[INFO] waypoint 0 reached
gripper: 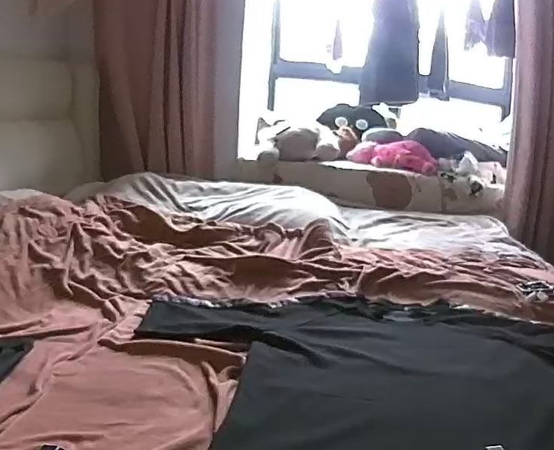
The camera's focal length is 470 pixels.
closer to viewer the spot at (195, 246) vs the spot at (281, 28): the spot at (195, 246)
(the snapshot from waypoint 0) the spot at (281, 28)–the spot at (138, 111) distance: 3.4 feet
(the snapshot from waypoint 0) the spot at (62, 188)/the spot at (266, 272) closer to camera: the spot at (266, 272)
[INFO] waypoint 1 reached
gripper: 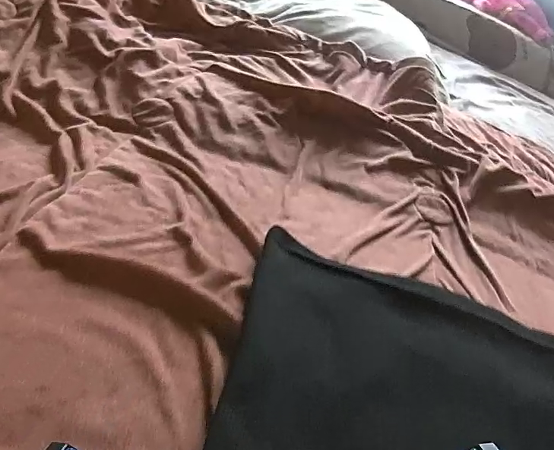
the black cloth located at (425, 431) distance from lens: 1.0 feet
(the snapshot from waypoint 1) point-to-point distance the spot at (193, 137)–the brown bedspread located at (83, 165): 0.5 feet
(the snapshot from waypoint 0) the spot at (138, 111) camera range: 6.1 feet
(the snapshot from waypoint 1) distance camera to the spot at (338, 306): 1.2 feet
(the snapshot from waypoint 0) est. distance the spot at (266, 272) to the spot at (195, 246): 1.0 feet
